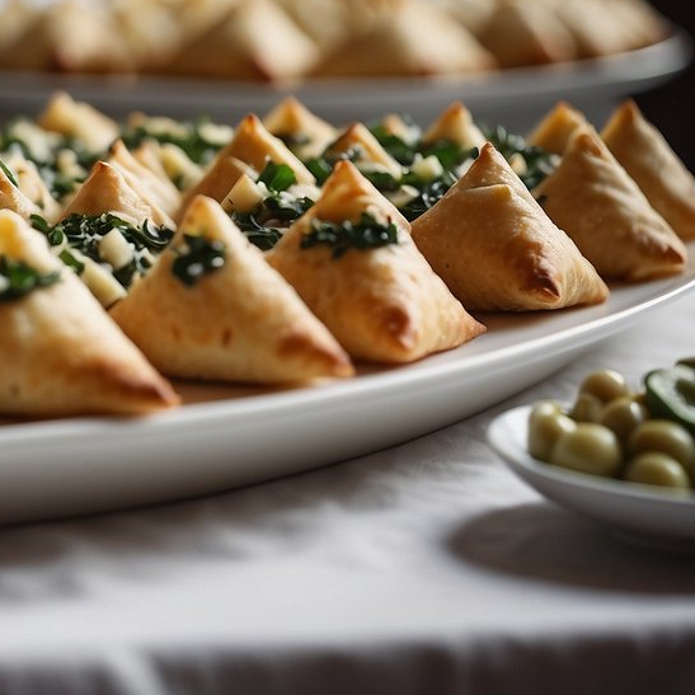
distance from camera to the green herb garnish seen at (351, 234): 33.2 in
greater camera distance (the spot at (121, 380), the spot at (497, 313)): The spot at (497, 313)
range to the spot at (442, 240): 34.9 in
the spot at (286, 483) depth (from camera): 31.7 in
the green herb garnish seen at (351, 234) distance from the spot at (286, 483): 3.5 in
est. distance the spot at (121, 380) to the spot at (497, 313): 7.1 in
